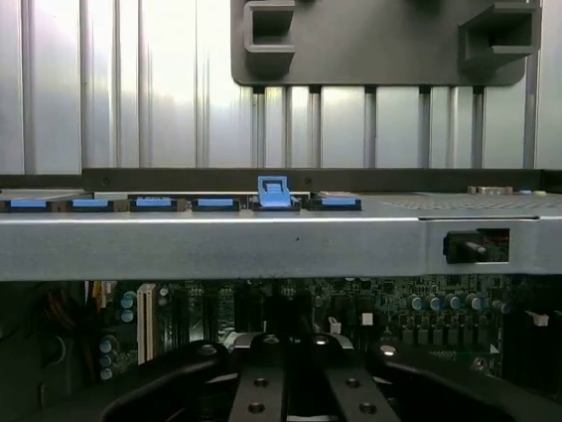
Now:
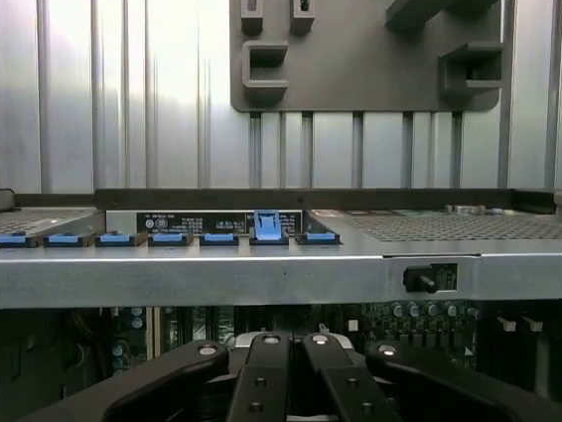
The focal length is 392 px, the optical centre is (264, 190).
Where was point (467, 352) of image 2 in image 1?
[492, 350]
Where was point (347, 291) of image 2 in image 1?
[374, 262]
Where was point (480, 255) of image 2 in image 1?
[538, 218]
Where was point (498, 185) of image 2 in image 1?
[525, 167]
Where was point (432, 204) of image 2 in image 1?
[453, 185]
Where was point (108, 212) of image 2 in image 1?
[96, 194]
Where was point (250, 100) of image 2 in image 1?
[253, 71]
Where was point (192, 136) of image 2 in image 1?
[189, 112]
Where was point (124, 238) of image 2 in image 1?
[102, 203]
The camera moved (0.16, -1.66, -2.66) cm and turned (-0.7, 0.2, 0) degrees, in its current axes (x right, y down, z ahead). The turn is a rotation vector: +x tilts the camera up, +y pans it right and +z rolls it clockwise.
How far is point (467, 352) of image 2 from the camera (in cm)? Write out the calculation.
Match in image 1: (492, 350)
Lens distortion: small
Corrected for the turn = (492, 350) rotated by (0.7, -0.2, 0) degrees = (489, 344)
Disparity in x = 489 - 467 = 22 px
Pixels from centre = 489 - 264 = 225 px
Depth = (focal length × move right - pixels from centre × move ahead) / disparity = (392 × 0.16 - 225 × (-2.66)) / 22 = (62.72 - (-598.5)) / 22 = 661.22 / 22 = 30.1 cm
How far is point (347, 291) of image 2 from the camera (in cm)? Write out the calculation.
Match in image 1: (374, 262)
Lens distortion: small
Corrected for the turn = (374, 262) rotated by (0.7, -0.2, 0) degrees = (372, 257)
Disparity in y = 257 - 291 = -34 px
Pixels from centre = 257 - 190 = 67 px
Depth = (focal length × move down - pixels from centre × move ahead) / disparity = (392 × (-1.66) - 67 × (-2.66)) / (-34) = (-650.72 - (-178.22)) / (-34) = -472.5 / (-34) = 13.9 cm
